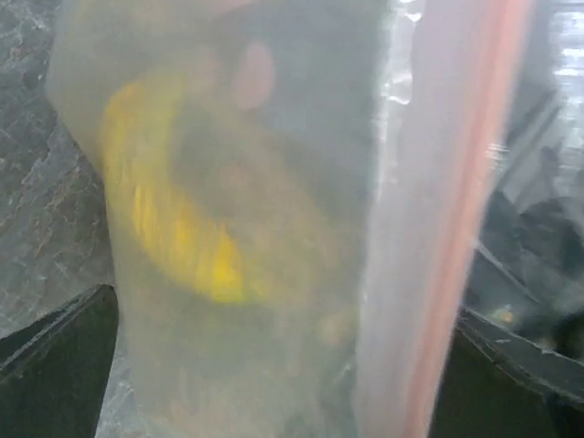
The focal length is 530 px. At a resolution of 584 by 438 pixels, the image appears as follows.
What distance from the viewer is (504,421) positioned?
3.46 inches

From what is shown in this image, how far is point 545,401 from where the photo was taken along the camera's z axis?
7.6cm

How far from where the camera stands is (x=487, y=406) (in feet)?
0.31

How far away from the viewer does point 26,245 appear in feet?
1.07

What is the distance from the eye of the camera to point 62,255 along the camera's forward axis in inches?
13.20

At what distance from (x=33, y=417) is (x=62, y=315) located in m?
0.03

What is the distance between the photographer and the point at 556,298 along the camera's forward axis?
104 millimetres

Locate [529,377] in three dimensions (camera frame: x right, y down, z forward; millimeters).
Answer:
(37, 25, 84)

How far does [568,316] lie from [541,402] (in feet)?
0.11

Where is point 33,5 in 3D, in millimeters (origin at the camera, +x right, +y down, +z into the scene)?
(-181, -149, 364)

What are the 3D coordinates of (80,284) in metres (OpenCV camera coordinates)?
(-0.137, 0.043, 0.337)

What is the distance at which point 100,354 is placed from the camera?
0.425 ft

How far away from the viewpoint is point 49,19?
368 mm

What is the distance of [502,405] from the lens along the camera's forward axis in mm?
89

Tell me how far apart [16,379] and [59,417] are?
0.02 meters
